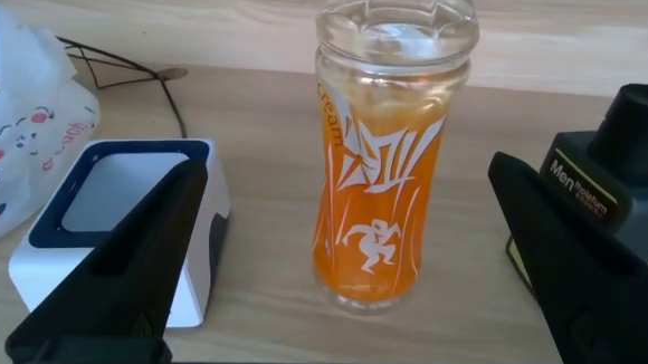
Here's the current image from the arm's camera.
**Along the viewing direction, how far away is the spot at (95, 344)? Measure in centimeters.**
6.1

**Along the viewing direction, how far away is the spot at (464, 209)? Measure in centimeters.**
30.7

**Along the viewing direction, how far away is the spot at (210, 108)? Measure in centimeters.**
45.3

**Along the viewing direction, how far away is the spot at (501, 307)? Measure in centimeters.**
23.4

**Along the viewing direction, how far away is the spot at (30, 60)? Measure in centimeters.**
32.5

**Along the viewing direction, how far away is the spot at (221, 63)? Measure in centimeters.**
51.5

